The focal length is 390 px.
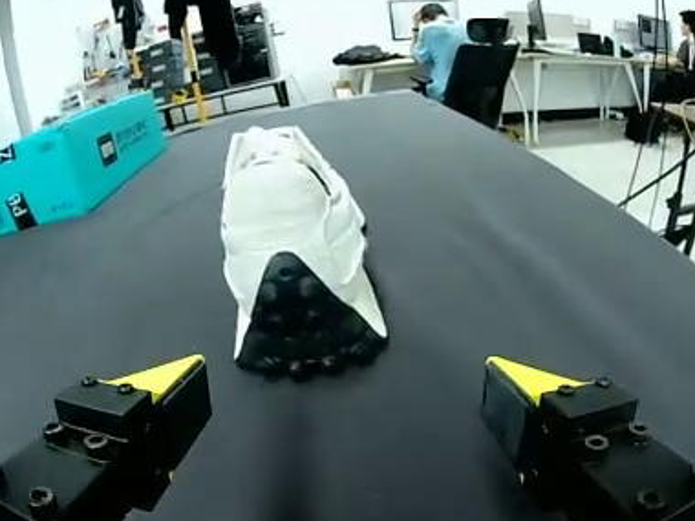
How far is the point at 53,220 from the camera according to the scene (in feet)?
1.723

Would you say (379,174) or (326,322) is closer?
(326,322)

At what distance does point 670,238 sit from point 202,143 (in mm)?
1158

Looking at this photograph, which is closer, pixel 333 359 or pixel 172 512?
pixel 172 512

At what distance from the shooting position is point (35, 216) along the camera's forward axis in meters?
0.516

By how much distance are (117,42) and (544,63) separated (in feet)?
13.353

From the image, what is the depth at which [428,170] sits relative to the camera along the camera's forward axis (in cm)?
47.0

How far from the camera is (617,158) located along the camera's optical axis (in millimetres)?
2410

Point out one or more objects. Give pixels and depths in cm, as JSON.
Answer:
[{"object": "shoe", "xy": [295, 227], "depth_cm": 19.1}]

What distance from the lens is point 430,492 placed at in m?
0.145

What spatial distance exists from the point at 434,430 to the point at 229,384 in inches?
4.70

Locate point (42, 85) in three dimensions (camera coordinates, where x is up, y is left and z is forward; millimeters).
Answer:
(1561, 2918, 2530)

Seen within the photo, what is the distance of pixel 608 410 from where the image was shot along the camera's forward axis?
62 mm

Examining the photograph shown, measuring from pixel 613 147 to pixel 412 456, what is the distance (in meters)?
3.463

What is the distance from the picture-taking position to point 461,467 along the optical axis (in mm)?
153

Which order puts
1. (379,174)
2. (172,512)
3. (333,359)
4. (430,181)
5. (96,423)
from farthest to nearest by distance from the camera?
(379,174), (430,181), (333,359), (172,512), (96,423)

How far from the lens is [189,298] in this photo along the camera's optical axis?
11.67 inches

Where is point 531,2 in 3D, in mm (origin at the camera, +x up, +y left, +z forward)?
(2108, -1560, 2428)
